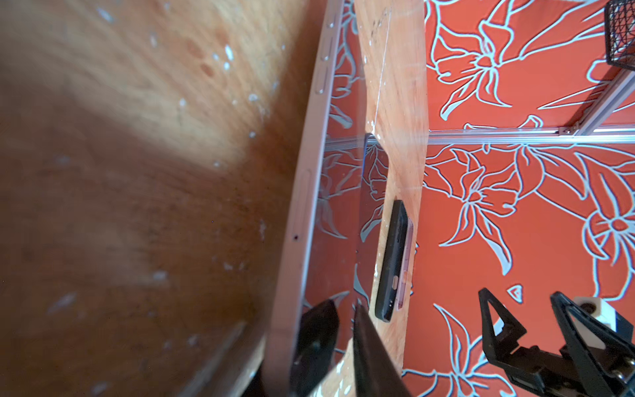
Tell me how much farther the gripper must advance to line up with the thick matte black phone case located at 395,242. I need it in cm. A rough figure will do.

19

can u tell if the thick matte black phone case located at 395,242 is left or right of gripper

right

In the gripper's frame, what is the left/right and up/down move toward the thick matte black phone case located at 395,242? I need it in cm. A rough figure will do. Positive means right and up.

(11, -11)

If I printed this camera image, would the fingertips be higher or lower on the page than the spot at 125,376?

higher

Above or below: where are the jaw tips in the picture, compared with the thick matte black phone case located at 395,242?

below

